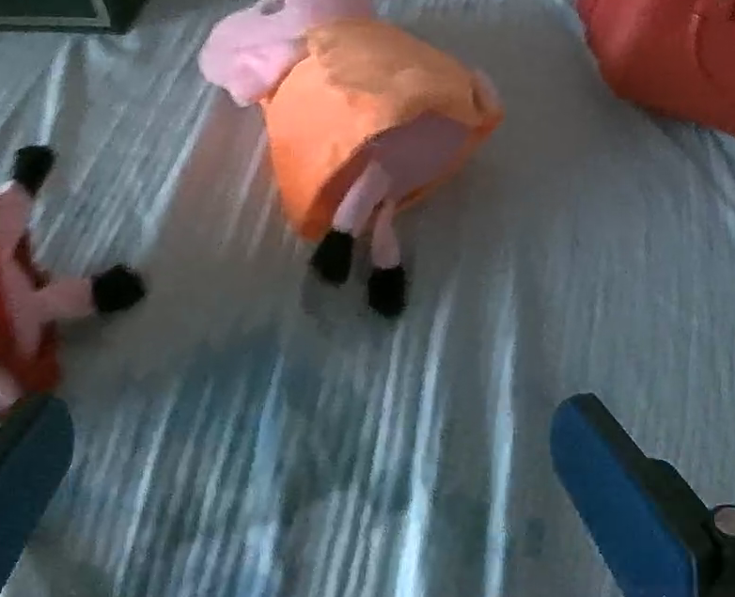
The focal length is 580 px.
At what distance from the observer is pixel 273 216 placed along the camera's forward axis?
0.331m

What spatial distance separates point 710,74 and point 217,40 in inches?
12.98

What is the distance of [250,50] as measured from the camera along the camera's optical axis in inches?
12.31

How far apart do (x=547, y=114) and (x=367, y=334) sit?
8.22 inches

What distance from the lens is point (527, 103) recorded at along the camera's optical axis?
1.258 feet

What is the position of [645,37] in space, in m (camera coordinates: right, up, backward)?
(0.178, 0.156, -0.305)

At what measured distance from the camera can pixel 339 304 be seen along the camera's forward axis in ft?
1.018

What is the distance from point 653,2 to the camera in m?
0.280

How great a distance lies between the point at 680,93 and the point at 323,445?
12.68 inches

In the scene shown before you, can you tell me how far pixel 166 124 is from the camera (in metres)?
0.354

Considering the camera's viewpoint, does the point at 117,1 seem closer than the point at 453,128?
No

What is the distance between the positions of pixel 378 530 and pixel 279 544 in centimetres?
4.7

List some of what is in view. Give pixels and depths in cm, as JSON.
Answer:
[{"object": "wrinkled white-grey striped cloth", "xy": [324, 526], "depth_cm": 26.0}]

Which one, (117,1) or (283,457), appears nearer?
(283,457)

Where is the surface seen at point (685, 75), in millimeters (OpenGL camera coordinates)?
(216, 140, -324)

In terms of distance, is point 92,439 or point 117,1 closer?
point 92,439

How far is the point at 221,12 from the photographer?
412 mm

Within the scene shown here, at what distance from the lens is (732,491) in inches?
10.38
